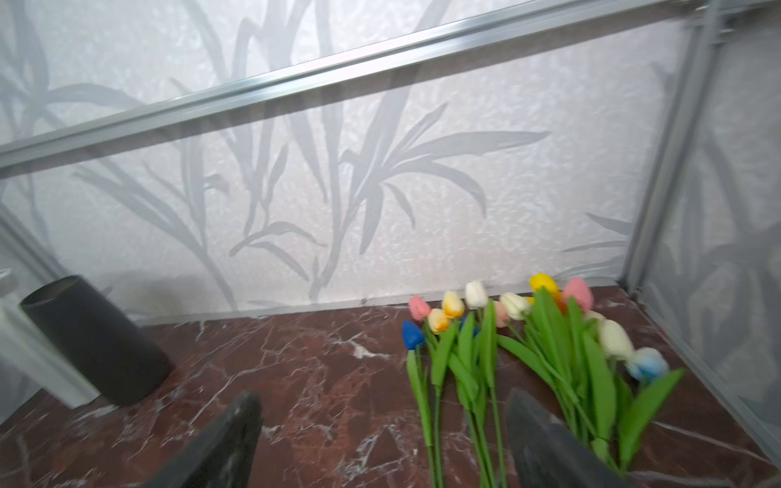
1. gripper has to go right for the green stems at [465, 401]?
Yep.
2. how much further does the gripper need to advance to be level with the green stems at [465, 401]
16.5 cm.
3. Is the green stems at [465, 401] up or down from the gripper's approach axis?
Down.
